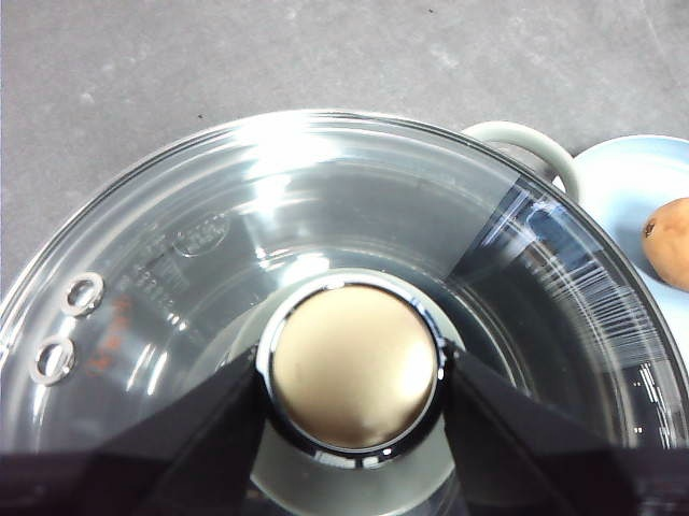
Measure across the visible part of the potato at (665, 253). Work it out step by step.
Physical size ~ 5.3 cm
Edge pixels: (665, 204), (665, 281)
Size in the image = 281 - 204 = 77 px
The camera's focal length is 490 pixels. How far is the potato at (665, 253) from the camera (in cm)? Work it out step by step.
Distance from the camera = focal length * physical size / size in the image = 490 * 5.3 / 77 = 33.7 cm
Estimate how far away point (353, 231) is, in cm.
22.4
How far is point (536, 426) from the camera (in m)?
0.09
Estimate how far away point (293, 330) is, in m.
0.11
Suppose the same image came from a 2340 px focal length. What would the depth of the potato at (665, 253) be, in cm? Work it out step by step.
Distance from the camera = focal length * physical size / size in the image = 2340 * 5.3 / 77 = 161.1 cm
